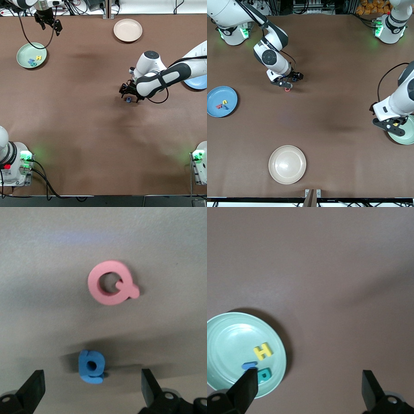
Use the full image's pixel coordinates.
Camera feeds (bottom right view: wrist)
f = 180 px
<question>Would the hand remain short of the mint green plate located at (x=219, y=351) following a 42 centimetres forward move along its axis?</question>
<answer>No</answer>
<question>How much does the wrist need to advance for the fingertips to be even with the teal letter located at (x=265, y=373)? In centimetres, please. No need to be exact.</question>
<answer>About 23 centimetres</answer>
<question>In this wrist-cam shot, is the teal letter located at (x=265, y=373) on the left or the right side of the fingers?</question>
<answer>Left</answer>
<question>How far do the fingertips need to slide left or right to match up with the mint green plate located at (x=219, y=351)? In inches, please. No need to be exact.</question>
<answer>9 inches to the left</answer>
